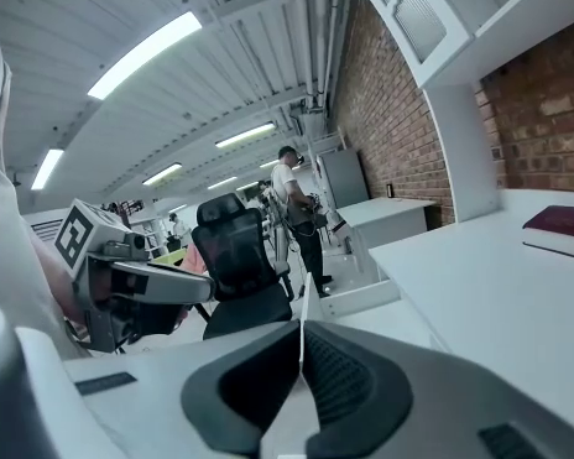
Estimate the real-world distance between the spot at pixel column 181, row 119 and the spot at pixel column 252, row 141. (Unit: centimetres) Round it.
164 centimetres or so.
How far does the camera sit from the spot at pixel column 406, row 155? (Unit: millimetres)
Its depth is about 1277 millimetres.
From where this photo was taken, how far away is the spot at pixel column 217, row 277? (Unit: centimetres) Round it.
I'd estimate 129 centimetres.
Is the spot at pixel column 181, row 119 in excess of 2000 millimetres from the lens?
yes
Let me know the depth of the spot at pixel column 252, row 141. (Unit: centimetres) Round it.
Approximately 394 centimetres.
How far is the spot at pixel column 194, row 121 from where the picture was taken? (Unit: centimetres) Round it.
289 centimetres from the camera.
